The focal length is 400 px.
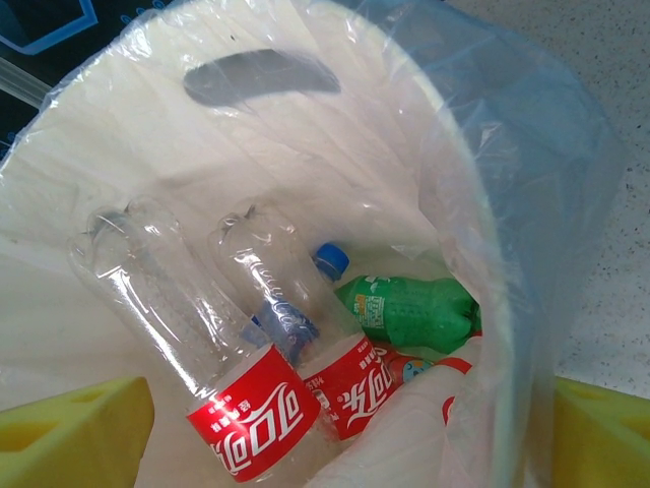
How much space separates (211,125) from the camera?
227 millimetres

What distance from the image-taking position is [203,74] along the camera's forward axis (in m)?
0.192

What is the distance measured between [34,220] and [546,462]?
0.850ft

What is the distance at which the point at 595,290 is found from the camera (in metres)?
0.315

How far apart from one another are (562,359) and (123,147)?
0.347m

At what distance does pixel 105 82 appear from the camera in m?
0.196

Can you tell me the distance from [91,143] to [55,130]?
0.018 metres

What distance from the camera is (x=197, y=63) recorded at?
186 millimetres

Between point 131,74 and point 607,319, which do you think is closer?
point 131,74

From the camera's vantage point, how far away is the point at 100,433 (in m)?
0.074

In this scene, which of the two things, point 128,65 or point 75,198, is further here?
point 75,198

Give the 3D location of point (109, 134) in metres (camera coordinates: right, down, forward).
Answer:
(-0.120, -0.063, 0.218)

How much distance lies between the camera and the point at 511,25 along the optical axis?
0.418 m

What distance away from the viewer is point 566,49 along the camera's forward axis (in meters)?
0.383

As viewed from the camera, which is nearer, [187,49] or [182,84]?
[187,49]

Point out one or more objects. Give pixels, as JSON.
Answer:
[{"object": "green bottle", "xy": [411, 310]}]

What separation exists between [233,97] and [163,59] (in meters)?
0.037

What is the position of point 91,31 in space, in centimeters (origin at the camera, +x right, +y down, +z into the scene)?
(-37.1, -34.3, 62.2)
